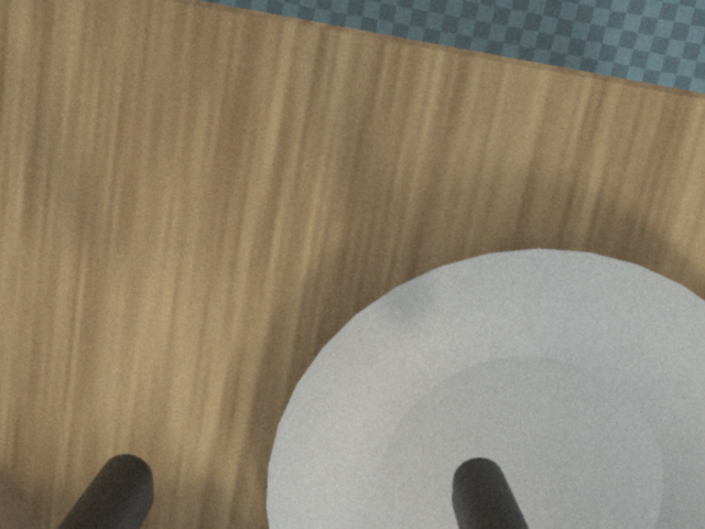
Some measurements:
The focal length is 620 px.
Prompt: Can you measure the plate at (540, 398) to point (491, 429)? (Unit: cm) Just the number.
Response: 1.8

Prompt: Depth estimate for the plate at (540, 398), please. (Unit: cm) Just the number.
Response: 19.3

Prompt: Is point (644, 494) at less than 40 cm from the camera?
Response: yes

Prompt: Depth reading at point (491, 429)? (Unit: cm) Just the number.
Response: 19.5

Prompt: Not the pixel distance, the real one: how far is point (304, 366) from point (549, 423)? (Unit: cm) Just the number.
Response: 7.9

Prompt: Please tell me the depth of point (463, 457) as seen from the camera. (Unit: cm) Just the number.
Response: 19.7

